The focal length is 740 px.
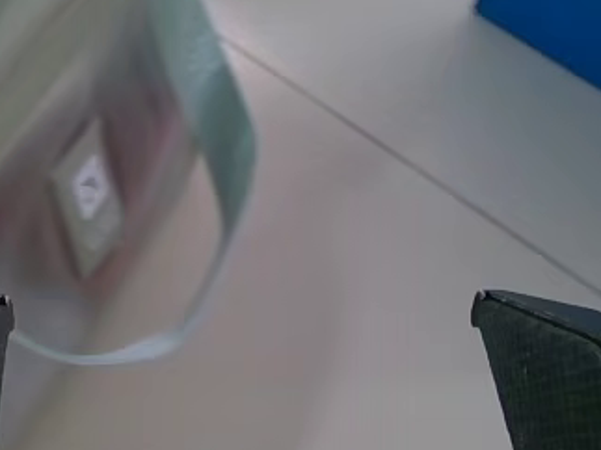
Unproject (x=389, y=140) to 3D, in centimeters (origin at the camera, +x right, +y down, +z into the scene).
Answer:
(4.6, -4.5, 41.4)

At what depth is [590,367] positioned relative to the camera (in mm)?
80

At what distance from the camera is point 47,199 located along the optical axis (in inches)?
8.04

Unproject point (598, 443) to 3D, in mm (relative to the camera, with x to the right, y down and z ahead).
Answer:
(29, 22, 77)

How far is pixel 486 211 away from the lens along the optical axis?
1.250ft

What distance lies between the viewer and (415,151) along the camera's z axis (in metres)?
0.409

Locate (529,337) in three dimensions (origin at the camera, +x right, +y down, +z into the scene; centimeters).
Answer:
(2.7, 1.4, 9.4)

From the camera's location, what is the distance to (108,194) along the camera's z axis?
24.1cm

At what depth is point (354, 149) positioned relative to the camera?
0.403 metres

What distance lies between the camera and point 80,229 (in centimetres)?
23.0

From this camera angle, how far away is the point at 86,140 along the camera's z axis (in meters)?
0.216

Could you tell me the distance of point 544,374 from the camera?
3.49 inches

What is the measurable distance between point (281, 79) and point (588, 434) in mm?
386
